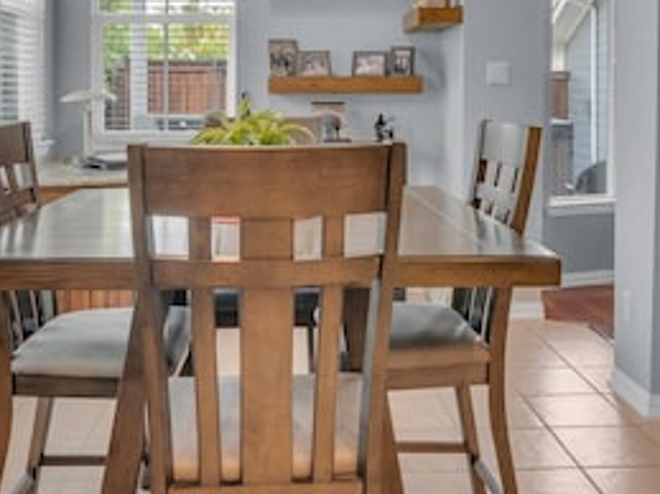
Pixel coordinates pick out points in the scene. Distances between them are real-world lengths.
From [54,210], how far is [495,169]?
1.23m

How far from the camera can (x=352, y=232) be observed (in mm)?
2296

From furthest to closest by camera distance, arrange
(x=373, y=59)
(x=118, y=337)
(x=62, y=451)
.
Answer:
(x=373, y=59), (x=62, y=451), (x=118, y=337)

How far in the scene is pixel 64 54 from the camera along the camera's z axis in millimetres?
5674

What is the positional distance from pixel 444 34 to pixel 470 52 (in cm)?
46

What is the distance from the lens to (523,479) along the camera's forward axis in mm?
3046

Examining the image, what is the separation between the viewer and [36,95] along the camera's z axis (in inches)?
214

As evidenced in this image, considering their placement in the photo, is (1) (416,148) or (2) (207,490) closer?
(2) (207,490)

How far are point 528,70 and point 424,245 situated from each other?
3.45 metres

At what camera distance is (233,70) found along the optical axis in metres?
5.74

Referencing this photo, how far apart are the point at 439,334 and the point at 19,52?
3515 millimetres

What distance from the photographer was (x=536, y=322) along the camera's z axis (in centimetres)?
520

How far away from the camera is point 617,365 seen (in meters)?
4.03

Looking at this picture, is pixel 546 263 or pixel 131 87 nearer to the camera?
pixel 546 263

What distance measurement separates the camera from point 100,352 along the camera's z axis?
7.61 feet

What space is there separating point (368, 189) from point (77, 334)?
3.76 feet

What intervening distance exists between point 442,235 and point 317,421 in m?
0.70

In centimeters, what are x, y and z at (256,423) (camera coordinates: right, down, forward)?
(-12, 28, 163)

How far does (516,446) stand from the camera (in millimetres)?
3342

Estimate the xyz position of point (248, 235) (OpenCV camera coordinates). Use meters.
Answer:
(-0.12, -0.02, 1.52)

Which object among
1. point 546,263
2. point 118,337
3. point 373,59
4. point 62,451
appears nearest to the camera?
point 546,263

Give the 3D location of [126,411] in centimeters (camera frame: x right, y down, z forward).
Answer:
(-41, 33, 205)

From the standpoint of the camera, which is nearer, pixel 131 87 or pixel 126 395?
pixel 126 395
